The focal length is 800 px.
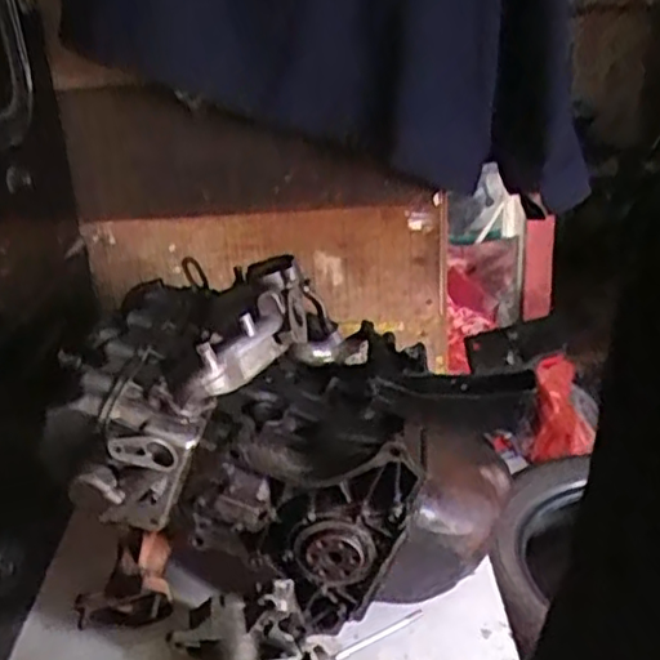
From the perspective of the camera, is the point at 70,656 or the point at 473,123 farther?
the point at 473,123

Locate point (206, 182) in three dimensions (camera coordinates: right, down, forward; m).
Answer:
(-0.192, -0.230, 1.252)

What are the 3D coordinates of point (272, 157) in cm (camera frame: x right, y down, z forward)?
(-9.3, -27.8, 130.1)

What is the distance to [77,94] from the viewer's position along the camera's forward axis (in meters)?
1.091

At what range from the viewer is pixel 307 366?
3.130 ft

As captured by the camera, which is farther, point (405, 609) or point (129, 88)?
point (129, 88)

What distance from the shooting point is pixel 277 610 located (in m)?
0.830

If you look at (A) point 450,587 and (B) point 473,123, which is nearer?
(A) point 450,587

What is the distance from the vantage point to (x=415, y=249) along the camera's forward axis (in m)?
1.167

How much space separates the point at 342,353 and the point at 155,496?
0.300m

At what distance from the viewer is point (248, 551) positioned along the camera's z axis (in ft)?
2.714

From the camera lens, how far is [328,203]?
3.624ft

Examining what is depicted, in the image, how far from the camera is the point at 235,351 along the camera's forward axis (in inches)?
32.01

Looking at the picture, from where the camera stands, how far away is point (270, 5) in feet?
3.362

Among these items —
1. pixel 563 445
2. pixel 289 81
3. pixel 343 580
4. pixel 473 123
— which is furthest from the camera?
pixel 563 445

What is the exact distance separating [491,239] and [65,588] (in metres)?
1.853

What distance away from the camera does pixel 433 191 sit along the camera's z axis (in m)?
1.125

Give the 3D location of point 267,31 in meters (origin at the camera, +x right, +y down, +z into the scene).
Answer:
(-0.083, -0.393, 1.066)

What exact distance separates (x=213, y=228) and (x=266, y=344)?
341 mm

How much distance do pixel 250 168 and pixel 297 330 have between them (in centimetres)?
52.4

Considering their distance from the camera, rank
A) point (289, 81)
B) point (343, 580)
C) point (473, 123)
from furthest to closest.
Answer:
1. point (289, 81)
2. point (473, 123)
3. point (343, 580)

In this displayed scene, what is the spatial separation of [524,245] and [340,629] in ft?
5.743

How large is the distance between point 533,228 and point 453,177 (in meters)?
1.358
